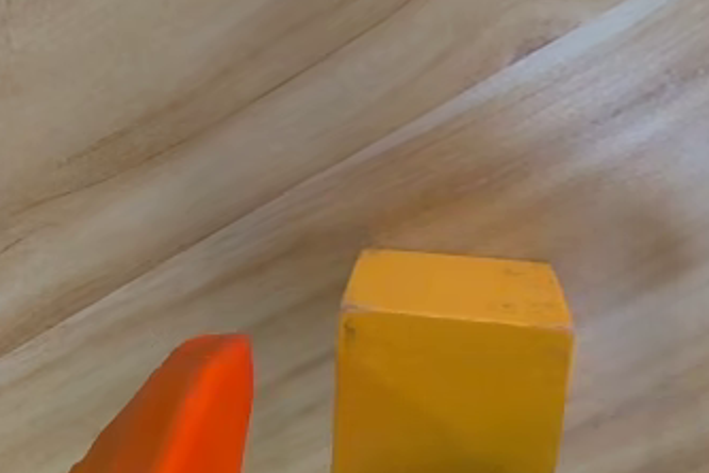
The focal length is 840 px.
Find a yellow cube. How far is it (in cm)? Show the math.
Pixel: (454, 344)
Edge pixels: (337, 373), (564, 392)
Size in pixels = sqrt((564 - 337)**2 + (392 - 373)**2) = 228 px
True size ~ 3.6 cm
Depth = focal length * true size / size in pixels = 840 * 3.6 / 228 = 13.3 cm
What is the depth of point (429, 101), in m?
0.17
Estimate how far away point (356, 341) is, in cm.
13.0
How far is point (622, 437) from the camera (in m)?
0.19
